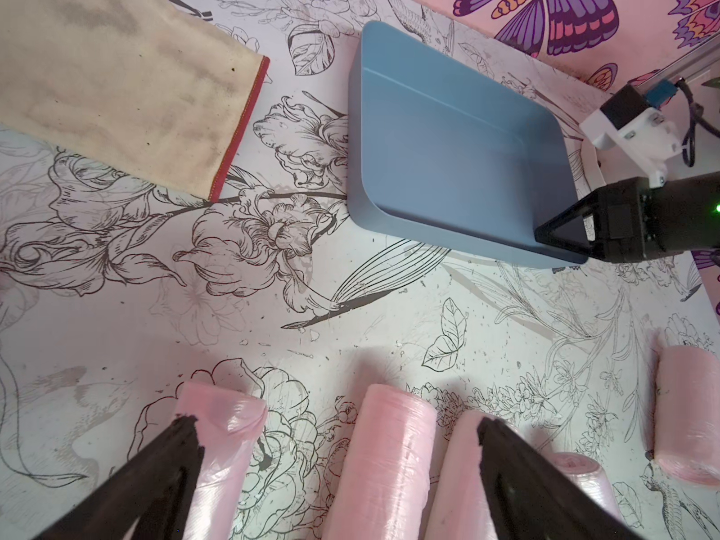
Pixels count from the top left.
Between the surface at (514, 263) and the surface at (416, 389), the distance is 17 cm.
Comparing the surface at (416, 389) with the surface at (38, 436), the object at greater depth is the surface at (416, 389).
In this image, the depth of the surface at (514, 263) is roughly 32 cm.
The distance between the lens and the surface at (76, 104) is 17 cm.
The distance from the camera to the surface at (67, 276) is 16 cm.
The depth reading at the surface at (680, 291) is 48 cm.
